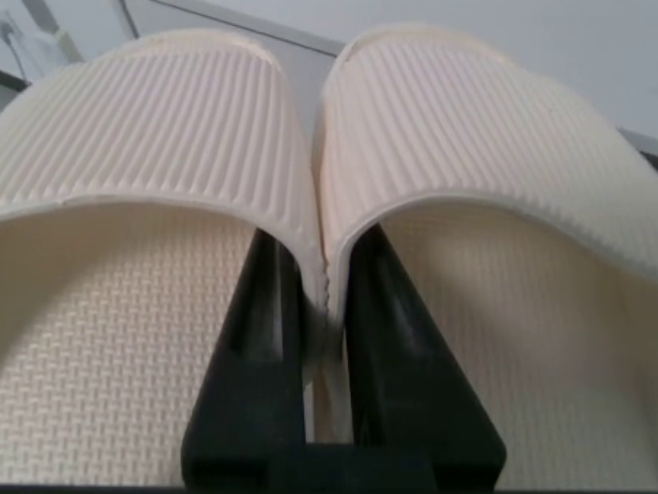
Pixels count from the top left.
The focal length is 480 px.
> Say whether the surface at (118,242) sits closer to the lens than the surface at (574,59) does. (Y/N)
Y
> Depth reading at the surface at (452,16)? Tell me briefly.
Looks like 290 millimetres.
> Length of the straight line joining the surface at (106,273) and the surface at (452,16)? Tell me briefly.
About 254 millimetres apart.
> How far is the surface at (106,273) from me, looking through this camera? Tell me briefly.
135 millimetres, roughly.
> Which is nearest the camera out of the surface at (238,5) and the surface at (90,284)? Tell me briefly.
The surface at (90,284).
